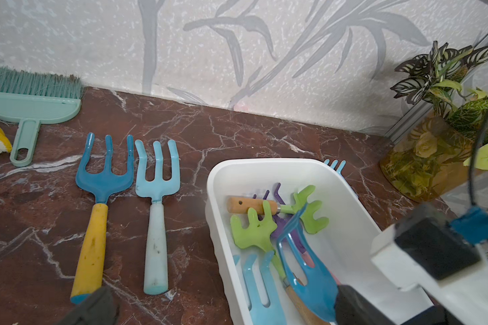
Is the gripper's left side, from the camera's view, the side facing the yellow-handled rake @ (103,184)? Yes
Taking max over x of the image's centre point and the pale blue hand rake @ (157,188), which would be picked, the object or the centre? The centre
